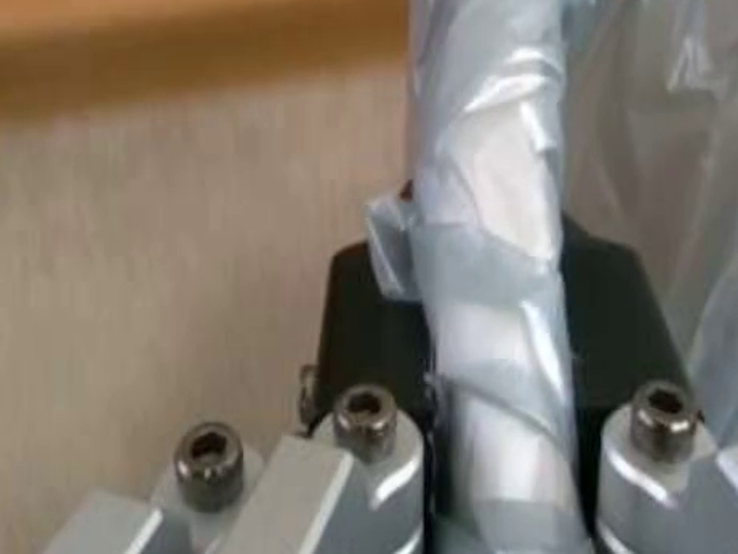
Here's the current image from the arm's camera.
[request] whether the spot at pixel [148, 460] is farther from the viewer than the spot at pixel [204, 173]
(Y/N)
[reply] N
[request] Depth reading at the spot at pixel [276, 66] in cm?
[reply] 44.0 cm
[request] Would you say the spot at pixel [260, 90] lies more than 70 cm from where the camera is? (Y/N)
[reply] N
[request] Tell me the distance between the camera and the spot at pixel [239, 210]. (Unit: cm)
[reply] 42.3 cm
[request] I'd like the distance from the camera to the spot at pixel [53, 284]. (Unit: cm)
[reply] 41.0 cm
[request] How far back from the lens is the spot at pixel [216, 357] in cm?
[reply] 39.2 cm
